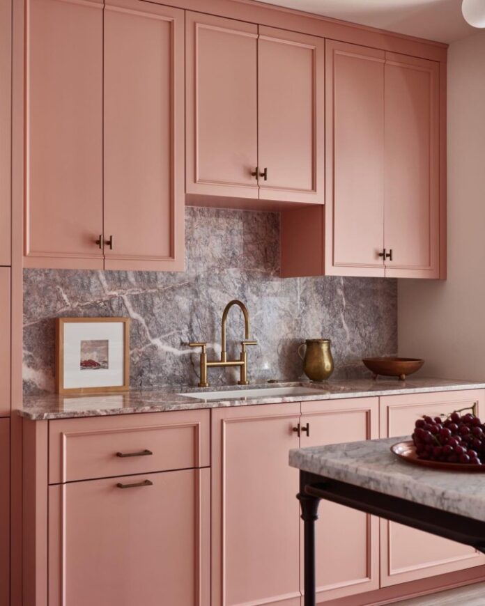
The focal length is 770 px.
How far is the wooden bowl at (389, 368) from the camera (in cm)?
375.0
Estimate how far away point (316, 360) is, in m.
3.697
